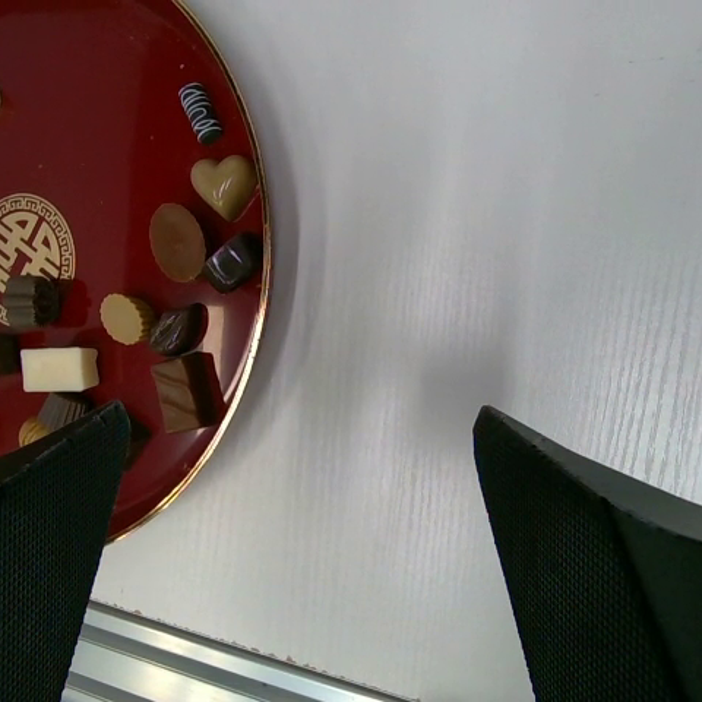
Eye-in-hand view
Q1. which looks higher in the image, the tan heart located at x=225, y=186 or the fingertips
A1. the tan heart located at x=225, y=186

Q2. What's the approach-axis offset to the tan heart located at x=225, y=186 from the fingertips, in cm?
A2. 13.1 cm

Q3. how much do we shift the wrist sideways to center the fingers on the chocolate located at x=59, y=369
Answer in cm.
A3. 11.8 cm left

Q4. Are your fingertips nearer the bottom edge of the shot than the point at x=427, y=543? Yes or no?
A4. no

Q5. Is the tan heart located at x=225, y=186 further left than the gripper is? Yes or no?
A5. yes

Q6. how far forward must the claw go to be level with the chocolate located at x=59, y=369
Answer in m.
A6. 0.086 m

